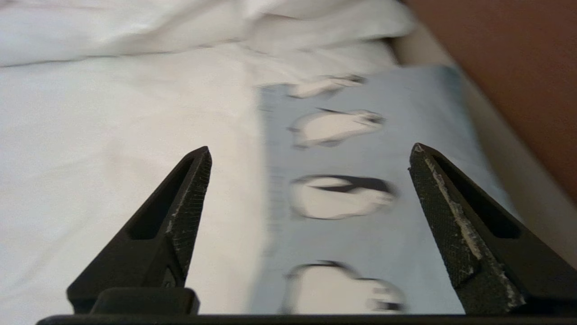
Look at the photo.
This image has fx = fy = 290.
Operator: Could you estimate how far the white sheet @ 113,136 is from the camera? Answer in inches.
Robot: 25.8
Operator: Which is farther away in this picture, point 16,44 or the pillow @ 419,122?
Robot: point 16,44
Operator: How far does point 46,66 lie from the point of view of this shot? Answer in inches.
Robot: 33.8
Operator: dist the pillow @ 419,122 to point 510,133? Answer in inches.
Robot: 7.2
